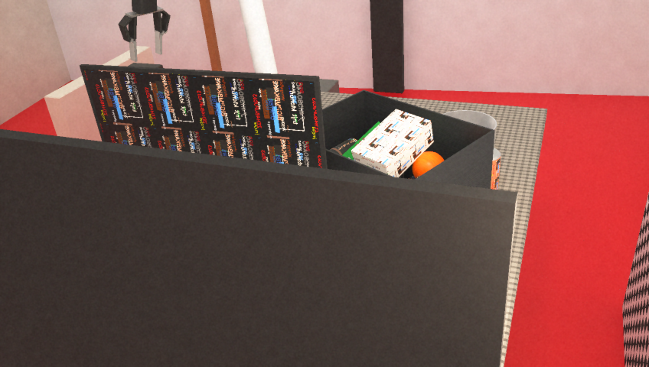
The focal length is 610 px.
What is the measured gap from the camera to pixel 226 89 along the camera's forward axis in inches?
49.42

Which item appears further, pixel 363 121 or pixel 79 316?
pixel 363 121

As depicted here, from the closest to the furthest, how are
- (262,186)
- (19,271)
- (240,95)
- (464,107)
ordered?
(262,186), (19,271), (240,95), (464,107)

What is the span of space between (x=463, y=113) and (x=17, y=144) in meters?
1.263

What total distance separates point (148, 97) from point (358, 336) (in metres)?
0.822

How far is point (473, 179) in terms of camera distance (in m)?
1.366

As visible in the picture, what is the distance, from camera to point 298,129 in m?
1.249

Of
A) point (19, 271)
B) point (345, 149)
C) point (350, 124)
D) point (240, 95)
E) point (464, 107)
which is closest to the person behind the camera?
point (19, 271)

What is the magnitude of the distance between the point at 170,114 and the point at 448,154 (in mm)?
665

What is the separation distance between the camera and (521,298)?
7.535 feet

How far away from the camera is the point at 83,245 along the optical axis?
0.846 metres

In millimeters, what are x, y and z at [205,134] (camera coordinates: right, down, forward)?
(-261, -108, 1334)

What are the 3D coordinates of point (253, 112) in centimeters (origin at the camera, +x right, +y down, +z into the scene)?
(-14.7, -14.7, 126.3)

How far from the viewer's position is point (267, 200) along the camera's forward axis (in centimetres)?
67.8

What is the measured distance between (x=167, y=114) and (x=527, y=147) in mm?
1003

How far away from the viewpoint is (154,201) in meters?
0.746

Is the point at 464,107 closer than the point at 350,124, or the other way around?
the point at 350,124

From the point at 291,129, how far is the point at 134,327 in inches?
20.63

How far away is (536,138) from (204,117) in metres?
0.989

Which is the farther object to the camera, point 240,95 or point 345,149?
point 345,149

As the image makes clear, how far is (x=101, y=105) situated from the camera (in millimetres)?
1391

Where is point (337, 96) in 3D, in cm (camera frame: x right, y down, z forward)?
(4.7, -30.7, 215.1)

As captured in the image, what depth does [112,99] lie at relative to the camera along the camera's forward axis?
4.490ft
